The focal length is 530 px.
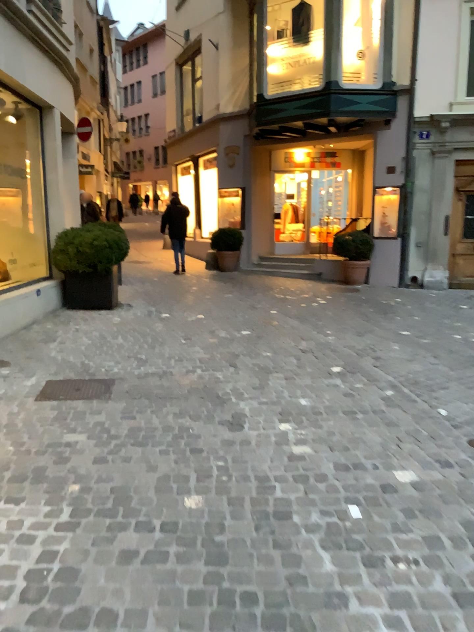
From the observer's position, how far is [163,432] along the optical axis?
3160mm

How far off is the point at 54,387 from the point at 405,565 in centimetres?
281

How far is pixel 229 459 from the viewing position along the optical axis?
2838 mm

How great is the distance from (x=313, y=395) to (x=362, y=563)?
6.33 ft

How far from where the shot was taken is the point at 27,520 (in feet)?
7.24

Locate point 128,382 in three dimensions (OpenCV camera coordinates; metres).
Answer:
(-0.84, 0.57, 4.09)

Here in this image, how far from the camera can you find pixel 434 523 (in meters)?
2.25

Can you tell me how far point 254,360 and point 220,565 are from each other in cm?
287

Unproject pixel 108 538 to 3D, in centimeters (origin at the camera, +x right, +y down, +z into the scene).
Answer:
(-51, 91, 210)

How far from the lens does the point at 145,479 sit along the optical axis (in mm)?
2590

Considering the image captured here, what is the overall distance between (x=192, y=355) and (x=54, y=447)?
2093mm

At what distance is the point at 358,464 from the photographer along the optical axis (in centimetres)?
280

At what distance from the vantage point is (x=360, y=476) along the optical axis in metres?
2.66

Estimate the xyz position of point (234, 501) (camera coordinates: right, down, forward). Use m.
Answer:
(-0.01, 0.88, 2.42)

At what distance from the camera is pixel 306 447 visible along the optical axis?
9.88 feet

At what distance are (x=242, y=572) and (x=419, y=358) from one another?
345 centimetres

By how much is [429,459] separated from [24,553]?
204 cm

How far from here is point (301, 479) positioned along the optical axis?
2.64 m
